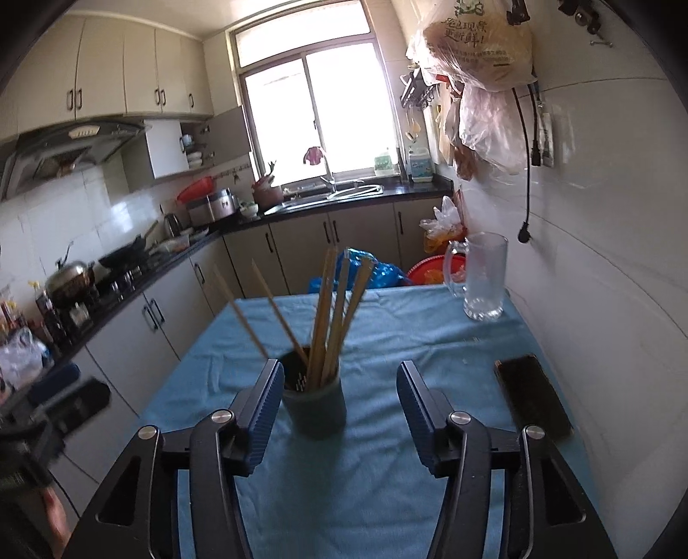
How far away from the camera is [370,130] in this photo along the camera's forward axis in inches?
66.38

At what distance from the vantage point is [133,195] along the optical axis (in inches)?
51.89

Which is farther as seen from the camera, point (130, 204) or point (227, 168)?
point (227, 168)

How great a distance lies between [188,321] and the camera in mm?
1249

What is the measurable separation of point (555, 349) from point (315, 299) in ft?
1.974

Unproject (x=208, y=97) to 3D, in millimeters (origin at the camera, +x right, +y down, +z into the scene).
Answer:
(-1070, -1634, 1497)

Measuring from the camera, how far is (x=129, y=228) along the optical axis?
131.4 cm

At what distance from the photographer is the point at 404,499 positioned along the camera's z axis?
0.218 m

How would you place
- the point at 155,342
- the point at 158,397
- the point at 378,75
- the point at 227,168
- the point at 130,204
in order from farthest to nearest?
the point at 227,168, the point at 378,75, the point at 130,204, the point at 155,342, the point at 158,397

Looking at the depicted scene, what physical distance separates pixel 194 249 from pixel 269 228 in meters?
0.473

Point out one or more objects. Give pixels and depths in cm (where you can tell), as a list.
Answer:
- glass mug (483, 279)
- phone (533, 394): 27.6 cm

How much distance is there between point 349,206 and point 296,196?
2.318 ft

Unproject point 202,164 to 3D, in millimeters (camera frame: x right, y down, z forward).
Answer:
(-1157, -1129, 1819)

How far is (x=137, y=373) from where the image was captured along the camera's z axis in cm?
86.2

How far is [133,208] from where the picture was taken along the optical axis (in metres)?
1.329

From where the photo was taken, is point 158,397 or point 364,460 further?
point 158,397

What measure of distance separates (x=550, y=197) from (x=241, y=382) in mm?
734

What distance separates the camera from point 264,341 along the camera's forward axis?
0.522m
